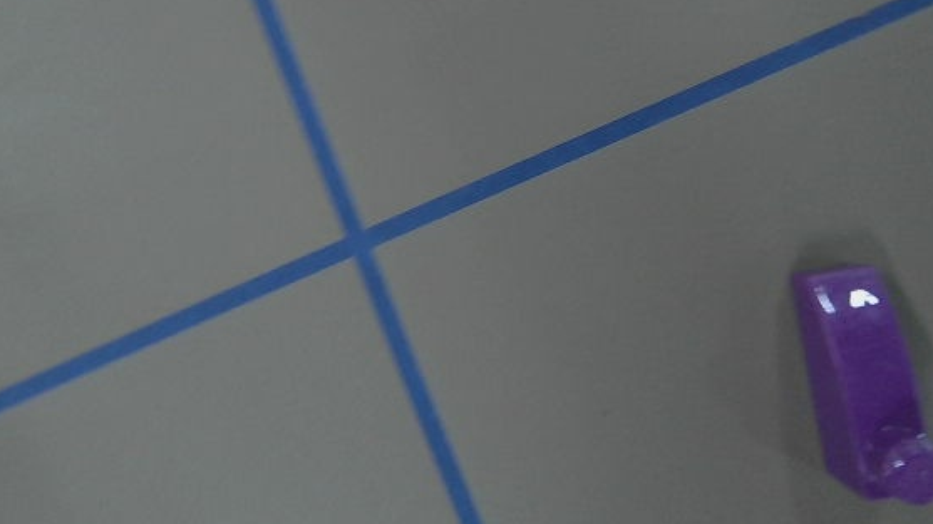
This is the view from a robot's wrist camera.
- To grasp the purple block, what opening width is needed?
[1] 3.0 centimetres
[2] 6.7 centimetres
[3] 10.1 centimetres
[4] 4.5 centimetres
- 4
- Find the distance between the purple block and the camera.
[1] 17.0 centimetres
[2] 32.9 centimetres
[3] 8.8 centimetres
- 2
